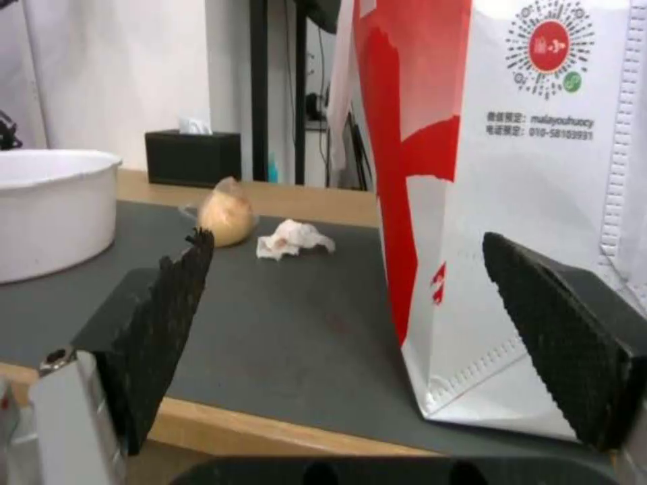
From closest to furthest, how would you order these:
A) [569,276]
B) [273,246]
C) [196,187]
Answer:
[569,276] → [273,246] → [196,187]

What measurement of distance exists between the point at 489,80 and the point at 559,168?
58 mm

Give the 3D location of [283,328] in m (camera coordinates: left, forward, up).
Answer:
(0.042, 0.339, -0.070)

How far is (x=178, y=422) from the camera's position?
0.24 metres

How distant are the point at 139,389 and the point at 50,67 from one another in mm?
1275

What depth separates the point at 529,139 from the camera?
197 millimetres

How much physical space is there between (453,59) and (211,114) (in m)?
0.90

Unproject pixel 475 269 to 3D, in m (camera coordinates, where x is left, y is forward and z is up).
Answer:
(-0.101, 0.217, -0.015)

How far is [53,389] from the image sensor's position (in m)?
0.07

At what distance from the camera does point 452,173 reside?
0.700 feet

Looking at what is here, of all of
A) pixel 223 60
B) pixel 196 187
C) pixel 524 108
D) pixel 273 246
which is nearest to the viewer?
pixel 524 108

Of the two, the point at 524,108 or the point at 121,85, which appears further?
the point at 121,85

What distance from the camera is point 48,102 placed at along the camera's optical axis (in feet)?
3.35

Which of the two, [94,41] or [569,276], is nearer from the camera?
[569,276]

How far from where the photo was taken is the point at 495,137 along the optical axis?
202 millimetres

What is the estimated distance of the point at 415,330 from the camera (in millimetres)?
247

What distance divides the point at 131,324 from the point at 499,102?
0.685 ft

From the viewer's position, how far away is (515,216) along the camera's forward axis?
0.21 meters

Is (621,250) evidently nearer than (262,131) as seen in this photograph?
Yes

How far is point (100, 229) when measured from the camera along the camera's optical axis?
455mm

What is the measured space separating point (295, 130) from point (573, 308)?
1551 millimetres

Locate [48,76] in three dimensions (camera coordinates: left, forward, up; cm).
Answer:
(84.5, 99.9, 37.1)

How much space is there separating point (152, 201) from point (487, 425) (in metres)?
0.72
